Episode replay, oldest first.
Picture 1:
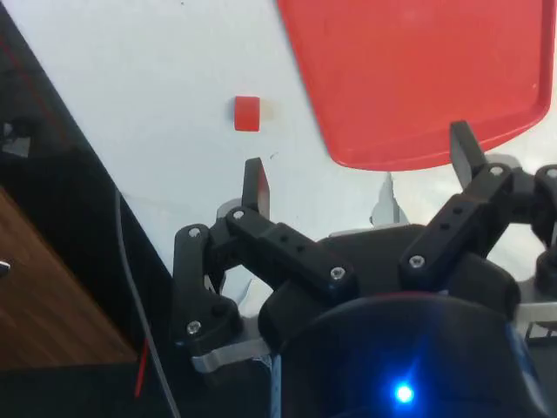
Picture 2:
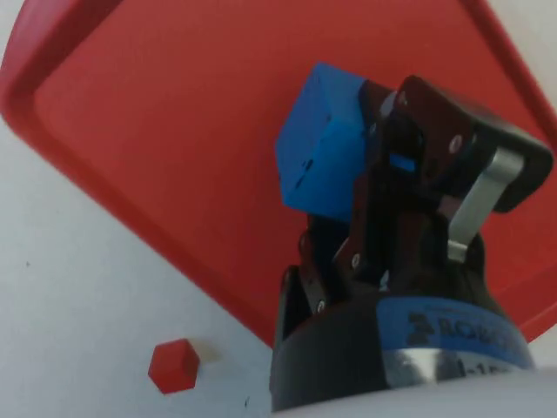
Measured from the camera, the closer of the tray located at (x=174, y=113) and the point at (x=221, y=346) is the tray located at (x=174, y=113).
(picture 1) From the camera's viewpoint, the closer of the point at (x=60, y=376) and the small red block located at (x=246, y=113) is the small red block located at (x=246, y=113).
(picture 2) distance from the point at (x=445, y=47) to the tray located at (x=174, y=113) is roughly 0.16m
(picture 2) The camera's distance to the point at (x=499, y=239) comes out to 0.38m.
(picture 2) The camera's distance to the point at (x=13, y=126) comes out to 0.32m.
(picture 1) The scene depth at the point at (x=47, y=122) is 1.61m.
